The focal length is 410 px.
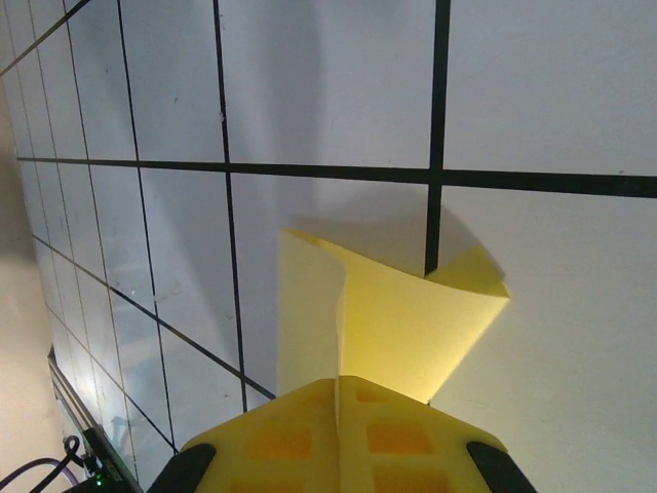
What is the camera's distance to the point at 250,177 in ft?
0.53

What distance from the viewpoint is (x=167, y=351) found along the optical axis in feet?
0.86

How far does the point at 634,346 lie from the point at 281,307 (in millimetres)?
115

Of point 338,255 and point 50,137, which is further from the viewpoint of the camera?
point 50,137

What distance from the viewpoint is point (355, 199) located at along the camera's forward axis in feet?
0.41

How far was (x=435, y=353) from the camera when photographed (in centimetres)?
11.3

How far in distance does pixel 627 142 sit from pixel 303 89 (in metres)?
0.09

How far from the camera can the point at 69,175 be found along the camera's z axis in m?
0.36

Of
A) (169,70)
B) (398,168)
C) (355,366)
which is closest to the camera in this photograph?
(398,168)

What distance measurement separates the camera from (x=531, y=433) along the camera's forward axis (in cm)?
9.8

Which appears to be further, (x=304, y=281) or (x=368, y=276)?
(x=304, y=281)

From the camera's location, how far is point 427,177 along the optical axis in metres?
0.11

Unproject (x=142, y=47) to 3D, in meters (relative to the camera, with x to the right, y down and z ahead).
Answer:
(-0.097, -0.106, 0.209)

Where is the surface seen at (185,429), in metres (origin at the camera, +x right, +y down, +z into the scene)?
(-0.095, 0.119, 0.267)

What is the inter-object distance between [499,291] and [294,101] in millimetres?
89

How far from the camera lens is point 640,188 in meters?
0.07

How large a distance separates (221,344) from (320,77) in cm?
14.1

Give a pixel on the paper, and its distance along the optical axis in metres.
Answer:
[400,329], 0.118 metres
